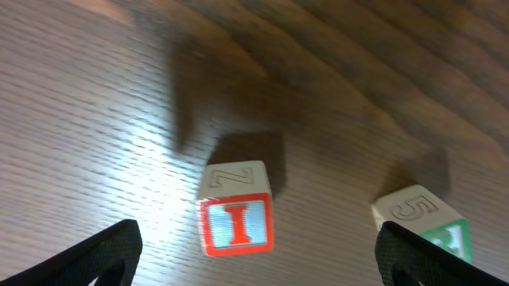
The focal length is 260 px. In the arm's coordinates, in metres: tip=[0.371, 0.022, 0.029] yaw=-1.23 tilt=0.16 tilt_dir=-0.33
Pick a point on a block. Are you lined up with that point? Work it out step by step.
Block: at (234, 202)
Where the gripper would land: (251, 218)
Offset right in the image ≈ -0.007 m
Offset up in the image ≈ 0.008 m
Image right, in the arm's axes = (cos(yaw), sin(yaw)) = (cos(-1.23), sin(-1.23)) = (0.334, -0.942)
Image up, in the arm's axes = (-sin(yaw), cos(yaw)) = (0.942, 0.334)
Move = offset right × image right + offset up × image up = -0.007 × (0.334, -0.942) + 0.008 × (0.942, 0.334) = (0.005, 0.009) m
Goal = tip + move = (0.371, 0.022) + (0.005, 0.009) = (0.376, 0.031) m
Distance to move = √(0.005² + 0.009²) = 0.010 m
Lined up (within 0.02 m)? 0.010 < 0.02, so yes
